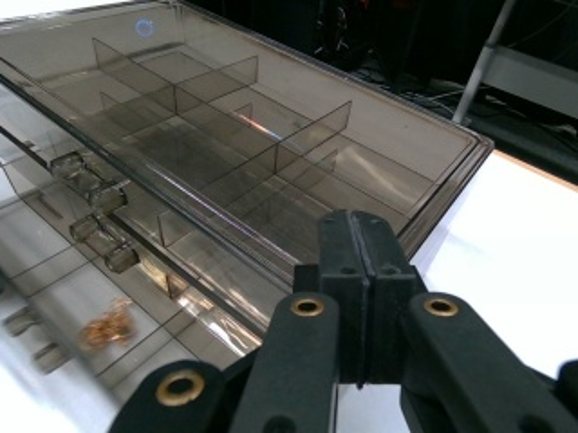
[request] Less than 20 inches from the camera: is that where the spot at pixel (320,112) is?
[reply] Yes
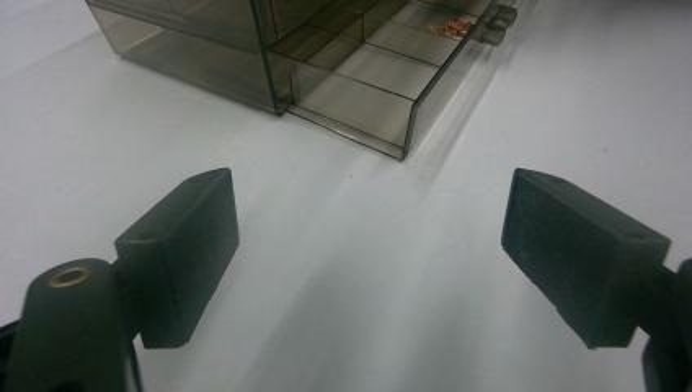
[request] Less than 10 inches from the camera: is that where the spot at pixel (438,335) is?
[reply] Yes
